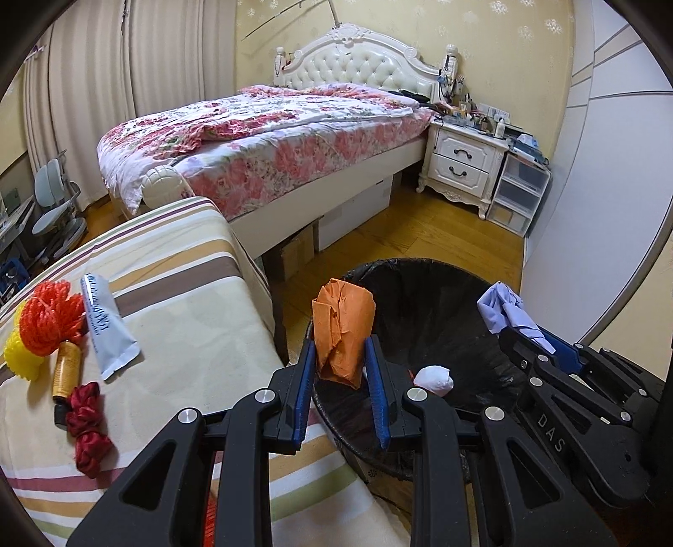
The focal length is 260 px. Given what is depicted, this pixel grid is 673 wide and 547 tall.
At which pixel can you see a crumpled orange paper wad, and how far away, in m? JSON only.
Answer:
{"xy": [343, 333], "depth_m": 0.118}

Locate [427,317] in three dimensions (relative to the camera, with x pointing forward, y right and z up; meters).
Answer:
(0.354, 0.125, -0.050)

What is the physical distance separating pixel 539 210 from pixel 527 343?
71.99 inches

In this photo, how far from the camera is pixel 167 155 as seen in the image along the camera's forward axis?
0.461 metres

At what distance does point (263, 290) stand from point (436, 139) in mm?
1573

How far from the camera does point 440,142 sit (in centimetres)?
140.2

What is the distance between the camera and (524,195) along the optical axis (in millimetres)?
1295

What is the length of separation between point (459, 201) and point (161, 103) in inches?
115.96

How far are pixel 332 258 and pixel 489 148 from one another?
3.904 ft

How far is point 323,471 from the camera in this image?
0.109 metres

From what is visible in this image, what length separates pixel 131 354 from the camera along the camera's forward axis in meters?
0.133

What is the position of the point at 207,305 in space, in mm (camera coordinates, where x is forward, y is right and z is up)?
(178, -101, -17)

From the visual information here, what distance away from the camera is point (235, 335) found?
6.40 inches

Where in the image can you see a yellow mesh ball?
[21,360]

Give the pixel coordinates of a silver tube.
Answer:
(107, 326)

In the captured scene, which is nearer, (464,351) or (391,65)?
(464,351)

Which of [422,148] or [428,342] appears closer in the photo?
[428,342]

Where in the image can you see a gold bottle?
(66, 373)

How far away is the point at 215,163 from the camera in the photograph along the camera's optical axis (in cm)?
51.5

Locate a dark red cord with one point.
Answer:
[88,427]

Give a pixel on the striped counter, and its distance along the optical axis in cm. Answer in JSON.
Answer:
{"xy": [189, 320], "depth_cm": 16.6}

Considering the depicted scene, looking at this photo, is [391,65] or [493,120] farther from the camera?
[391,65]

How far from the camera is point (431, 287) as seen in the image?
13.47 inches
